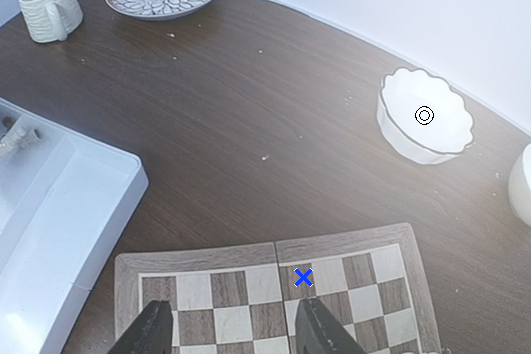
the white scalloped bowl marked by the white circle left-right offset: right: 26.3 centimetres
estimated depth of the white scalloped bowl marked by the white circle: 38.7 centimetres
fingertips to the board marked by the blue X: 18.8 centimetres
